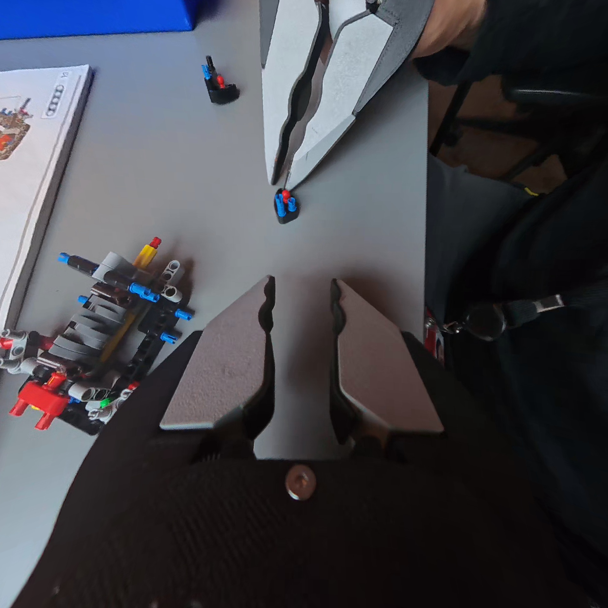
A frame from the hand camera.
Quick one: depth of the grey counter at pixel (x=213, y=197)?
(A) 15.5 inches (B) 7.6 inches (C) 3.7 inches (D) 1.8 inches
(B)
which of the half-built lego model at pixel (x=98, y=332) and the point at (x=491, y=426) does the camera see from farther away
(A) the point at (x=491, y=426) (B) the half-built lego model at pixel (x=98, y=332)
(B)
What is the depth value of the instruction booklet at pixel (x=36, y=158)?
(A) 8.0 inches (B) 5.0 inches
(A)
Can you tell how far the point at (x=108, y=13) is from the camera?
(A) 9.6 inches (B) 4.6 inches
(A)
